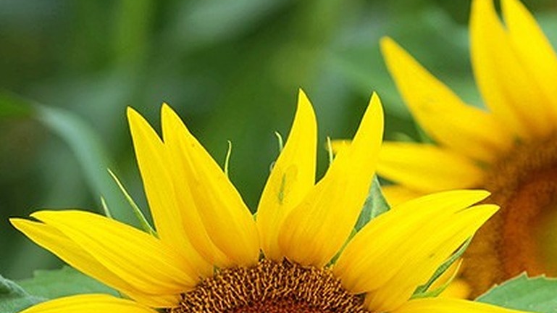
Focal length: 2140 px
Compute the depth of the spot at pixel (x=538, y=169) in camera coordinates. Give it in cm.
About 98.5 centimeters from the camera.
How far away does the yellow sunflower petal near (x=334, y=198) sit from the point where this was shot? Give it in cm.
Approximately 76.5 centimeters.
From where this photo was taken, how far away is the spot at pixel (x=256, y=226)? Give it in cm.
Somewhere near 77.7 centimeters.
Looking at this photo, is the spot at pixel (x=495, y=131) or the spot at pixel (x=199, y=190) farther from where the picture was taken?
The spot at pixel (x=495, y=131) is deeper.
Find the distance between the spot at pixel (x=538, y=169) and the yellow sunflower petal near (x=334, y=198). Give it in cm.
Approximately 23.6 centimeters.
